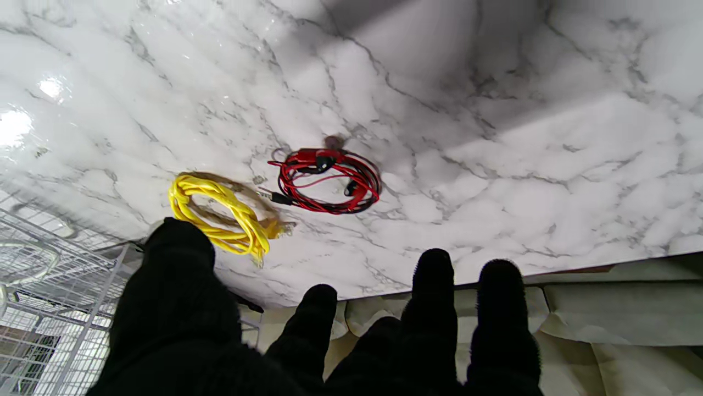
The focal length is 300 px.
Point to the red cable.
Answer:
(324,181)

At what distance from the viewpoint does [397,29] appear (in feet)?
0.477

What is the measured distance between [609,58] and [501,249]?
21.0 cm

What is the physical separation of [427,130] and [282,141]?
0.098 m

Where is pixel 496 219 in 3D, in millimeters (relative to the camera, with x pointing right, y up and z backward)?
(139, -8, -275)

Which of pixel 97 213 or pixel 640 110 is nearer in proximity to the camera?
pixel 640 110

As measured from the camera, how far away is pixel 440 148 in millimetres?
208

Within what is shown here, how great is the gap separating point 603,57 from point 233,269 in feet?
1.300

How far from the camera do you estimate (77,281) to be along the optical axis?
400 mm

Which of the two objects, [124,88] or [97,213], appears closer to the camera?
[124,88]

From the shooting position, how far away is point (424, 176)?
232 millimetres

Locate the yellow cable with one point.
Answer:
(221, 214)

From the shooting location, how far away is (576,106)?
17.6cm

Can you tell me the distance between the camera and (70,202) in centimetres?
27.7

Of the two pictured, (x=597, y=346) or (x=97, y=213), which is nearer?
(x=97, y=213)

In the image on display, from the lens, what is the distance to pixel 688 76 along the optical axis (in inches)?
6.19

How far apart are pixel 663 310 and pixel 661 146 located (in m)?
0.564

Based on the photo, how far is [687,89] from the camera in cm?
16.3

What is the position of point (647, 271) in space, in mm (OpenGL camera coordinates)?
(616, -123, -600)
